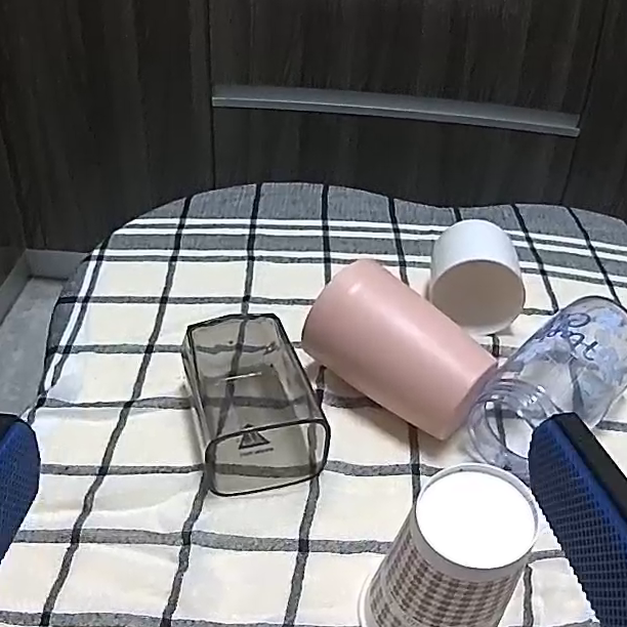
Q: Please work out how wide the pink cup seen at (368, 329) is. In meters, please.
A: 0.066
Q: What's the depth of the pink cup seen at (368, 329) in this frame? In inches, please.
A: 14.3
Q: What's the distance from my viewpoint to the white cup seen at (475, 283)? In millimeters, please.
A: 417
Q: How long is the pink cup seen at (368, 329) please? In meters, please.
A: 0.108
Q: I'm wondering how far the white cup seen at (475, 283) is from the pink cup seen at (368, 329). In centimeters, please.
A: 10.1
